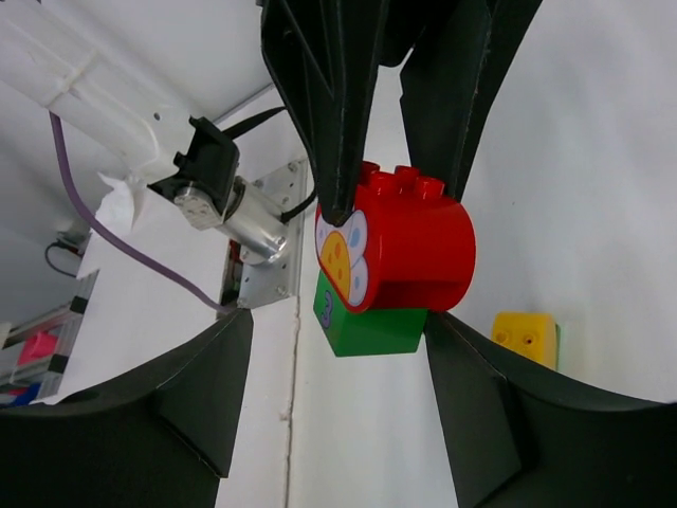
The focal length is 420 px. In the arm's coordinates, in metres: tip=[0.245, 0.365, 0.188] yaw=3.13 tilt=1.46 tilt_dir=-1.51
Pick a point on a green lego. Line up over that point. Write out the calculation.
Green lego: pixel (372, 332)
Where the gripper would land: (338, 319)
Offset right in the picture ≈ 0.017 m
Offset up in the picture ≈ -0.012 m
Picture right, in the arm's axes = (cos(yaw), sin(yaw)) = (cos(3.13), sin(3.13)) = (-1.000, 0.012)
Picture up, in the arm's axes = (-sin(yaw), cos(yaw)) = (-0.012, -1.000)
Move = offset right × picture right + offset up × picture up = 0.017 × (-1.000, 0.012) + (-0.012) × (-0.012, -1.000) = (-0.017, 0.012) m
New position = tip + move = (0.245, 0.365) + (-0.017, 0.012) = (0.228, 0.377) m
Distance to move = √((-0.017)² + 0.012²) = 0.021 m
Lined up before moving (within 0.02 m)? 0.021 ≥ 0.02, so no
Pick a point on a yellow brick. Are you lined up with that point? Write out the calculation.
Yellow brick: pixel (527, 333)
Where the gripper would land: (338, 319)
Offset right in the picture ≈ 0.040 m
Offset up in the picture ≈ 0.037 m (as if seen from straight overhead; perspective puts the point's pixel below the landing spot)
Picture right, in the arm's axes = (cos(yaw), sin(yaw)) = (cos(3.13), sin(3.13)) = (-1.000, 0.012)
Picture up, in the arm's axes = (-sin(yaw), cos(yaw)) = (-0.012, -1.000)
Move = offset right × picture right + offset up × picture up = 0.040 × (-1.000, 0.012) + 0.037 × (-0.012, -1.000) = (-0.040, -0.037) m
New position = tip + move = (0.245, 0.365) + (-0.040, -0.037) = (0.205, 0.328) m
Distance to move = √((-0.040)² + (-0.037)²) = 0.054 m
Lined up (within 0.02 m)? 0.054 ≥ 0.02, so no
